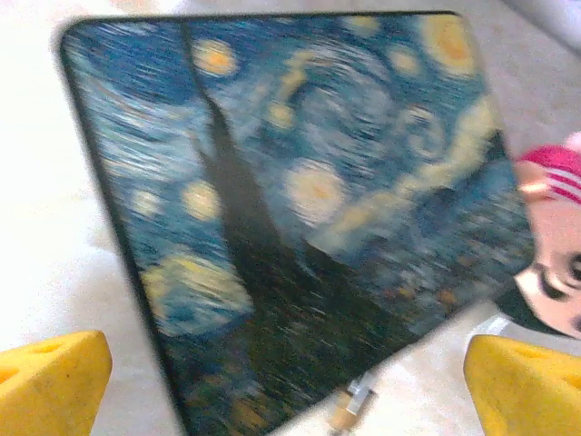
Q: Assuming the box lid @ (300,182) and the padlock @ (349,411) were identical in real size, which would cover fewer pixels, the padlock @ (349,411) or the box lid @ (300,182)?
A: the padlock
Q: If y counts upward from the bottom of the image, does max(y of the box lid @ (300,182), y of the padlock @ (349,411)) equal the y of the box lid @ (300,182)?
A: yes
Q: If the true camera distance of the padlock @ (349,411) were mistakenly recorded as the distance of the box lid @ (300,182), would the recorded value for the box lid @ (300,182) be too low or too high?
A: too high
